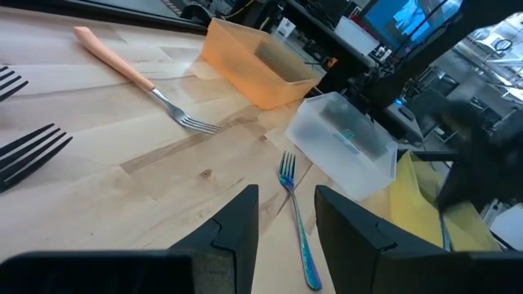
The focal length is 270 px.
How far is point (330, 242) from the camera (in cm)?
8.7
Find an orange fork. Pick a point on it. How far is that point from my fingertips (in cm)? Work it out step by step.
Where the fingertips would meet: at (288, 195), depth ≈ 11.0 cm
Orange fork: at (136, 73), depth ≈ 30.9 cm
Forward = object depth - fingertip depth = 30.9 - 11.0 = 19.9 cm
Right of the fingertips ≈ -16.0 cm
Down from the fingertips ≈ -10.8 cm
Total distance = √(forward² + right² + down²) = √(19.9² + (-16.0)² + (-10.8)²) = 27.7 cm
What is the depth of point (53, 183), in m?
0.179
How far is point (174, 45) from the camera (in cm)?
45.5
